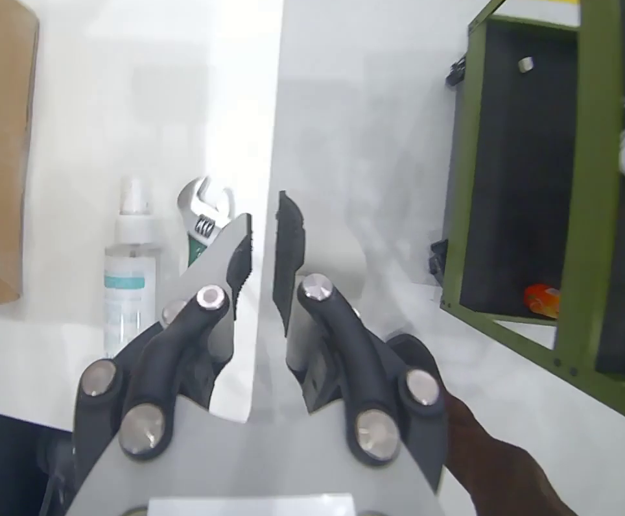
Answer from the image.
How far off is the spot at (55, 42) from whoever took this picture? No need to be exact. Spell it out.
twenty centimetres
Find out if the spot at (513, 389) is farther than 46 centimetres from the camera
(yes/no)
yes
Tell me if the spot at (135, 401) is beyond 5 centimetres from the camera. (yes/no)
yes
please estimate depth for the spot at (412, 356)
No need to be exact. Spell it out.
eighty-three centimetres
